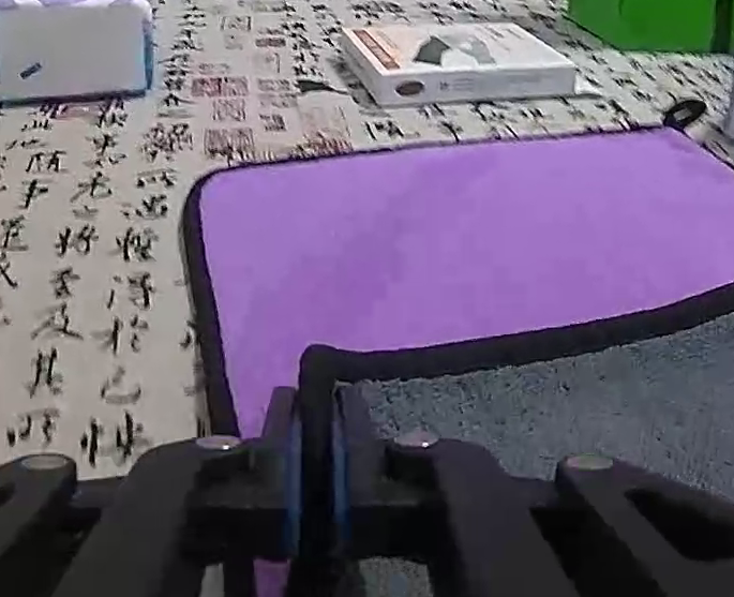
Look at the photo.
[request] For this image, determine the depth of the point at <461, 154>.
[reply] 393 mm.
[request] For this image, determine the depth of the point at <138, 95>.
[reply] 457 mm.
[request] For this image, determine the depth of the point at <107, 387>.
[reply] 248 mm.
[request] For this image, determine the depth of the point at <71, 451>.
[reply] 223 mm.
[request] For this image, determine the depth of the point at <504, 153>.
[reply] 399 mm.
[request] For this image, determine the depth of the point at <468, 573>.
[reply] 72 mm.
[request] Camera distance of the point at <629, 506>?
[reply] 83 mm.
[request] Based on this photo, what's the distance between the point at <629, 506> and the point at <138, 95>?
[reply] 433 mm.
